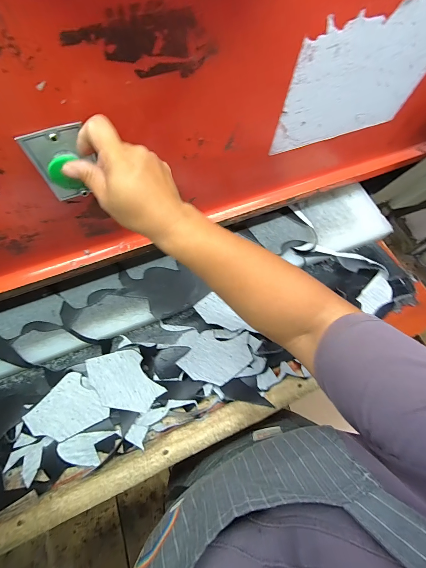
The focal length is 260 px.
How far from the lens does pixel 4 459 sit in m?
0.394

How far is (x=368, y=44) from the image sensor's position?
1.017 ft

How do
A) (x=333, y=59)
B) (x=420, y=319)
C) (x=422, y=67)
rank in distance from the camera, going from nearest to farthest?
(x=333, y=59) < (x=422, y=67) < (x=420, y=319)

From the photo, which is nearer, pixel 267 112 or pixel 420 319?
pixel 267 112

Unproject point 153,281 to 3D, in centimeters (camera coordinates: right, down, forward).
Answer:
(-11.3, -0.4, 50.3)

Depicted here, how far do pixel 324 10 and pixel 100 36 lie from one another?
21.7 centimetres

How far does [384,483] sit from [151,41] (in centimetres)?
38.8

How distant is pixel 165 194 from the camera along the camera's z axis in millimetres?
266

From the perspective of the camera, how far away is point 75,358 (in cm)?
47.4

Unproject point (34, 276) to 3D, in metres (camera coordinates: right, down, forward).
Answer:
(-0.283, -0.012, 0.415)

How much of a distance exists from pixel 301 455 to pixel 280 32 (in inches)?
15.93

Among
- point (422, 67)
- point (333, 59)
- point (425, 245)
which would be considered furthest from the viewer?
point (425, 245)

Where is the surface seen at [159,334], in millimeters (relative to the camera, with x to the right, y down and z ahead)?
(-102, 96, 504)

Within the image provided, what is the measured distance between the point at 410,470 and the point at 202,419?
0.296 metres

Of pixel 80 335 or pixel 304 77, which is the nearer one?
pixel 304 77

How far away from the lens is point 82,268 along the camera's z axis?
442mm

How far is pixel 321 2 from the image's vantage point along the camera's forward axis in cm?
25.0

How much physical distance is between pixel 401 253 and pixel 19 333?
7.062 ft

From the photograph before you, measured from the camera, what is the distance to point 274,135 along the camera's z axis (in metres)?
0.381

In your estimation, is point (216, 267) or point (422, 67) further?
point (422, 67)

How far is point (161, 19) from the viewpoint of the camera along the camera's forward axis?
0.212 m

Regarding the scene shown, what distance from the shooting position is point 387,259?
58.7 centimetres

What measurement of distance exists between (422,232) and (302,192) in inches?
64.21
